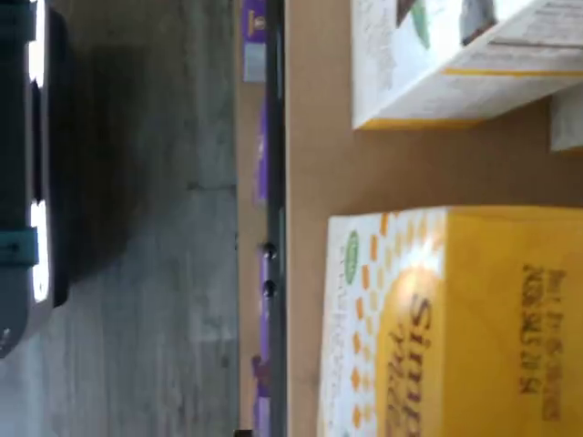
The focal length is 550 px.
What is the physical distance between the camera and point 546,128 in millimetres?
257

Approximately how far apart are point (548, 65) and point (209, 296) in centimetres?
84.7

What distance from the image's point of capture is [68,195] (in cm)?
90.9

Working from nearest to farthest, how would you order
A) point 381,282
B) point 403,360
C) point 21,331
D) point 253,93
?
point 403,360
point 381,282
point 21,331
point 253,93

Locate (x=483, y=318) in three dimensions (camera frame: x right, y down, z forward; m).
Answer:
(0.037, 0.018, 0.112)

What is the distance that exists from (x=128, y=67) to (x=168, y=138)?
0.14 m

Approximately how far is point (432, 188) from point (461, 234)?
5.61 inches

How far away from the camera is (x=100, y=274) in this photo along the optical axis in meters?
0.93

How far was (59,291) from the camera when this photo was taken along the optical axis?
78.4cm

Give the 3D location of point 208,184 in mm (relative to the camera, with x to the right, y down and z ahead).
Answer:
(-158, -76, 950)

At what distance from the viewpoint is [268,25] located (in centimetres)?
29.0

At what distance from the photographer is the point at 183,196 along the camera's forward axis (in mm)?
944

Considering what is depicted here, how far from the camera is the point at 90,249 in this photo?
36.33 inches

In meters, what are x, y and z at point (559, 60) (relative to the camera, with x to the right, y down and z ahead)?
(0.067, -0.043, 0.143)

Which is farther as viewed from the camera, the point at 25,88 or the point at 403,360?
the point at 25,88

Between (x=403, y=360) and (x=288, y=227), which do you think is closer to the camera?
(x=403, y=360)

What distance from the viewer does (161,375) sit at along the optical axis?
0.94 meters

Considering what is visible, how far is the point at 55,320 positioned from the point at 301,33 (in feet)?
2.70

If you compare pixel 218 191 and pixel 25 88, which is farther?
pixel 218 191

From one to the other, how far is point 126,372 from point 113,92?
1.548 ft

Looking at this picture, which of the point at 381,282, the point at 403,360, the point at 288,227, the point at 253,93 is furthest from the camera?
the point at 253,93

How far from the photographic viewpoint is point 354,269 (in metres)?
0.18

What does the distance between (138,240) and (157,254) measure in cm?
3.8
